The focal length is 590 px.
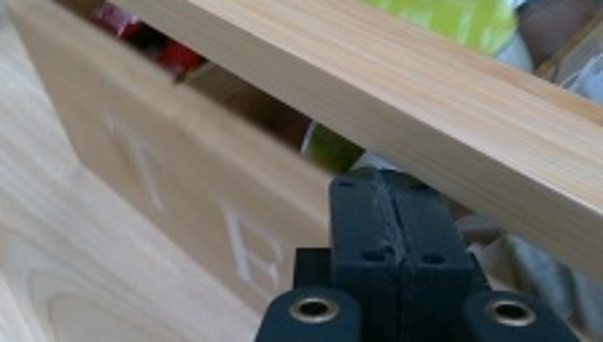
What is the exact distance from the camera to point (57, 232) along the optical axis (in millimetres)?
222

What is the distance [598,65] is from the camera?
0.165m

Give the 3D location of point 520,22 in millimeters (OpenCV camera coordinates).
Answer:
(78, -52, 205)

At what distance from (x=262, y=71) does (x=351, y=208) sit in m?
0.036

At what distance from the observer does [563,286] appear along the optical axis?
0.303ft

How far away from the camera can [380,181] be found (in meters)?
0.102

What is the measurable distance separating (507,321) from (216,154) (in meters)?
0.089

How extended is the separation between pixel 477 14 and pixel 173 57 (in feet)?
0.275

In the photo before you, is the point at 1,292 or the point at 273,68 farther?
the point at 1,292

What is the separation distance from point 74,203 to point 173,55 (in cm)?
9.4

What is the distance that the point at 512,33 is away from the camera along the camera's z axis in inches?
5.89

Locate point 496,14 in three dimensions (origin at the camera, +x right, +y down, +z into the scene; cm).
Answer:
(5.2, -4.1, 15.5)

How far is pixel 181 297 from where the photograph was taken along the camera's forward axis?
198 mm

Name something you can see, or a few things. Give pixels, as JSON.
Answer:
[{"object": "raised glass-paned lid", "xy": [461, 133]}]

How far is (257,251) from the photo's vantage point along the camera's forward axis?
0.159 meters

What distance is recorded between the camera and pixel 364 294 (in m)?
0.079

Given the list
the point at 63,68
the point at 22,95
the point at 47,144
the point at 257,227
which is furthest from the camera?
the point at 22,95

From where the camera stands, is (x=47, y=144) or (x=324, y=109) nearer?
(x=324, y=109)
